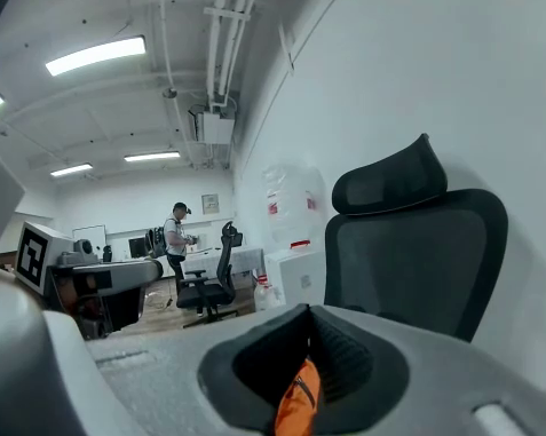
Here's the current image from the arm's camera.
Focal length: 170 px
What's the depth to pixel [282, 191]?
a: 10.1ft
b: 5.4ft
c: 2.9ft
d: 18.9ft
c
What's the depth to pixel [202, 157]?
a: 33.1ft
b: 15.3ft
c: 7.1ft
b
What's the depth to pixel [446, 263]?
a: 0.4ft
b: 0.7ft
b
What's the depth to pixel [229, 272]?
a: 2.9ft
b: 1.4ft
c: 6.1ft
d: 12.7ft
c
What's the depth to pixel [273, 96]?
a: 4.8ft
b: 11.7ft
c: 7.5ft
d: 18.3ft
a
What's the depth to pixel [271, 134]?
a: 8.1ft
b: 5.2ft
b
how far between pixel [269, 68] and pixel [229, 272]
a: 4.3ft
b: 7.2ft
b
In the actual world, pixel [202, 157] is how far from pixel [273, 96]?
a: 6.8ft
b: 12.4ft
b
